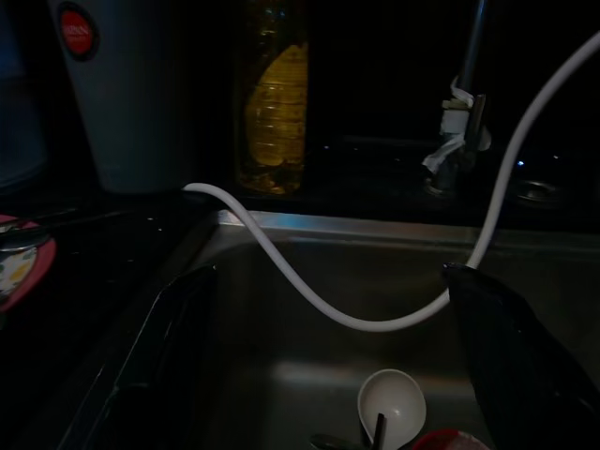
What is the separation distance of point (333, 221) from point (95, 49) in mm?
282

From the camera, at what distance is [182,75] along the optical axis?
39.0cm

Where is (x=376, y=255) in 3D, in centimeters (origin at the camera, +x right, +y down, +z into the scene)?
(8.3, 4.1, 40.9)

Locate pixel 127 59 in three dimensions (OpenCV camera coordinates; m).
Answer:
(-0.160, -0.147, 0.350)

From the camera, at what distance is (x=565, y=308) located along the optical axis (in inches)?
16.02

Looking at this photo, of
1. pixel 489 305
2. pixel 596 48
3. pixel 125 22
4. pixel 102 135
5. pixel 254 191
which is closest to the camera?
pixel 489 305

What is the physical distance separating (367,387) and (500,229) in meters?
0.229

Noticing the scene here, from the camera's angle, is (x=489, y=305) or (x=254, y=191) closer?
(x=489, y=305)

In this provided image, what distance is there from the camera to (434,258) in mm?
405

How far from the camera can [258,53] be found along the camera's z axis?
0.399m

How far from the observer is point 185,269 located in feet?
1.114

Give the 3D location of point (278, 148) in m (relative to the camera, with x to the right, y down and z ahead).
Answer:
(-0.024, -0.080, 0.434)

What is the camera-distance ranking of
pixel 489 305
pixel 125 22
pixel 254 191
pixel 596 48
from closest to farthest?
pixel 489 305 < pixel 596 48 < pixel 125 22 < pixel 254 191

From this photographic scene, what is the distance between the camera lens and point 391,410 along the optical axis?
0.428m

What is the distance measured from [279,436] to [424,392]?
6.99 inches

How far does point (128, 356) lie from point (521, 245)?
1.395ft

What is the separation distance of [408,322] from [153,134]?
32.7cm

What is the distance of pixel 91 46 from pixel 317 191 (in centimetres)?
26.4

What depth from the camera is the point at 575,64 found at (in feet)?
0.975

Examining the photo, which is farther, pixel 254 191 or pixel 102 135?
pixel 254 191

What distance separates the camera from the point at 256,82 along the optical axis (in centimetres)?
41.3

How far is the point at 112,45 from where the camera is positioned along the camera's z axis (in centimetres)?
34.2

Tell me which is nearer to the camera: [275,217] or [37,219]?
[37,219]
